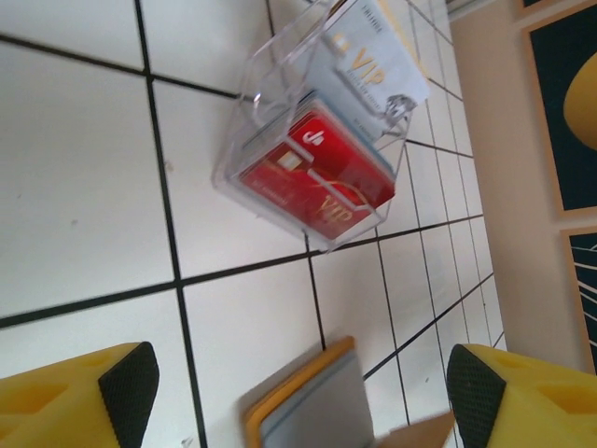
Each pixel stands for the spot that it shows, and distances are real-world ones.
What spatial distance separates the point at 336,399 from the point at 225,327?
10.2 cm

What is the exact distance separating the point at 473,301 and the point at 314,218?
15.25 inches

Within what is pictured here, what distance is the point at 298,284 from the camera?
236mm

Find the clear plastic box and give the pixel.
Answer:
[243, 131]

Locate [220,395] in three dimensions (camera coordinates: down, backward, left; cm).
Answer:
(8.3, -18.0, 3.7)

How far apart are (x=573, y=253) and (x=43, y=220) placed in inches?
28.51

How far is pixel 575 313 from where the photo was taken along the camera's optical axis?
0.606m

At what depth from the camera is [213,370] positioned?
0.588ft

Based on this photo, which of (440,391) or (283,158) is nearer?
(283,158)

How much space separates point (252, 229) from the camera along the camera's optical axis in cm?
21.3

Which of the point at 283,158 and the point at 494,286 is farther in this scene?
the point at 494,286

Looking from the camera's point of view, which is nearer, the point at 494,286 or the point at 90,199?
the point at 90,199

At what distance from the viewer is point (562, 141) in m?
0.606

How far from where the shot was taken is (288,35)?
228 mm

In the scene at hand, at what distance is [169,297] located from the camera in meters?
0.167

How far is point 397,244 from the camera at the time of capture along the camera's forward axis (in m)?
0.356

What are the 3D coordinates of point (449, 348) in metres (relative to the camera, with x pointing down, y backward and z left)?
(0.140, -0.419, -0.174)

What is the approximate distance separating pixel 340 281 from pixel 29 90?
0.689 feet
